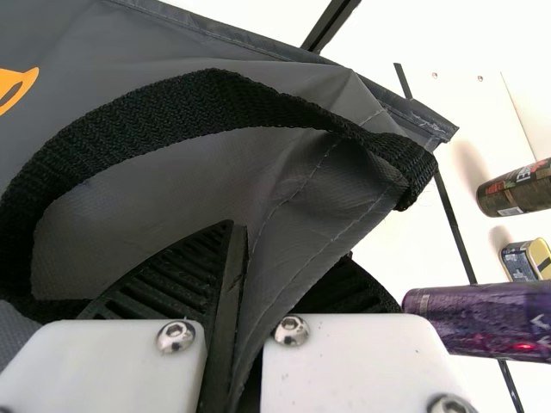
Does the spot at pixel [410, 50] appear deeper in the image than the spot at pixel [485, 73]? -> Nope
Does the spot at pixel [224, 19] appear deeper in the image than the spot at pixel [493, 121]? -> Nope
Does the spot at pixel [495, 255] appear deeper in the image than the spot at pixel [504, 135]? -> Nope
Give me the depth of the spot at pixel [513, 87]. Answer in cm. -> 70 centimeters
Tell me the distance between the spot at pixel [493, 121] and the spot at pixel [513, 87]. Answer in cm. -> 12 centimeters
